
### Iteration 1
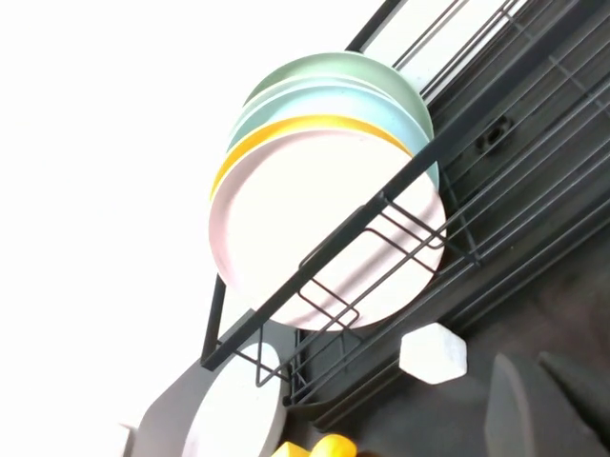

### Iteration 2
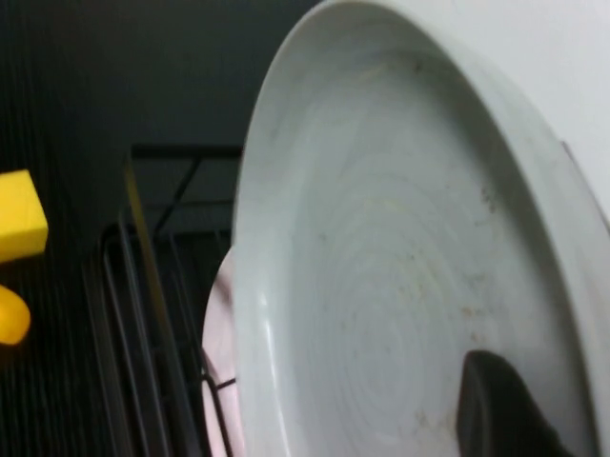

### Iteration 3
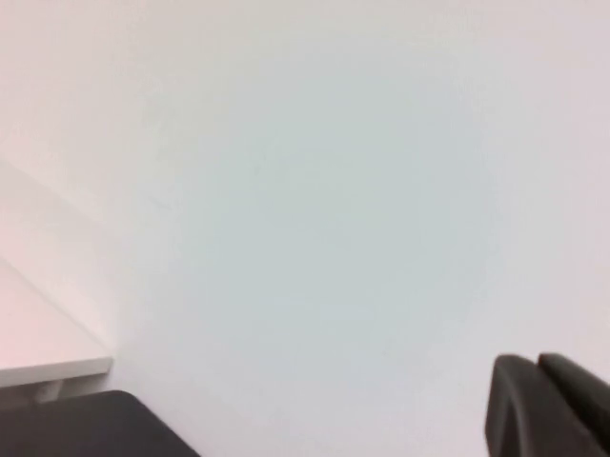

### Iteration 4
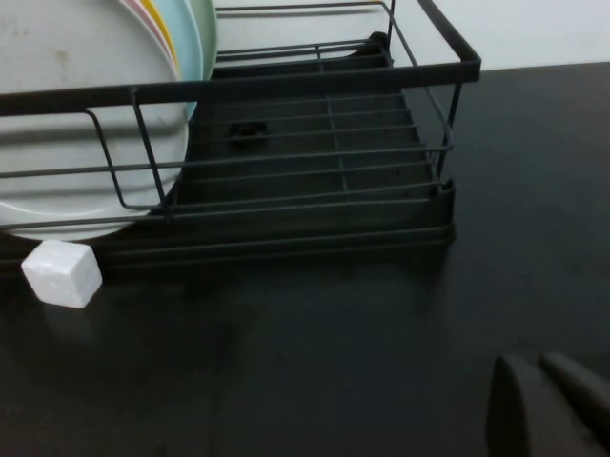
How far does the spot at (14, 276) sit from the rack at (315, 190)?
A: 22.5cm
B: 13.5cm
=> A
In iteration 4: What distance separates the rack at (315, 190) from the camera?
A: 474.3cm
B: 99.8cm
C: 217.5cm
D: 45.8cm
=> D
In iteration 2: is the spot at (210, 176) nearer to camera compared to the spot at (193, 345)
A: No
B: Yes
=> A
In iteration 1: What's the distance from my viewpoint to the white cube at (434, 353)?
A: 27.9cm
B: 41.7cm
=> B
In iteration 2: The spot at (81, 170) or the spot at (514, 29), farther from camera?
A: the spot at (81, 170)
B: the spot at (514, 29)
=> B
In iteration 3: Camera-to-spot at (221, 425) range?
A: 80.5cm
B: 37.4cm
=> A
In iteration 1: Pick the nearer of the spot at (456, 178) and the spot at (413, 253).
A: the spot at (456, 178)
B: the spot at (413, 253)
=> B
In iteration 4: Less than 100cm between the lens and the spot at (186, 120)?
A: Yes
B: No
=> A
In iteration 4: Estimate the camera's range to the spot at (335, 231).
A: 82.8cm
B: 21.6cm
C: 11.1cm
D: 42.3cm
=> D
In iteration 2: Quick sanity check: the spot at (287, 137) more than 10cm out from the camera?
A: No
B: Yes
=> B
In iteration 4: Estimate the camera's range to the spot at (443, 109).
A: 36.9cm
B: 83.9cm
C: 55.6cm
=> C
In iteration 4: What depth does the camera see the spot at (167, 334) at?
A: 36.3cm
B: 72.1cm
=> A
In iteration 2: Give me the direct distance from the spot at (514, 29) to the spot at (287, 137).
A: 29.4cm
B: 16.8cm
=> A
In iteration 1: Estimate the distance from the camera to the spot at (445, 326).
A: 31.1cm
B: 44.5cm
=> B
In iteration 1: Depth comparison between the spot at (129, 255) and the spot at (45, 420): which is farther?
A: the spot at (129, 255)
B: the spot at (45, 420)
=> B
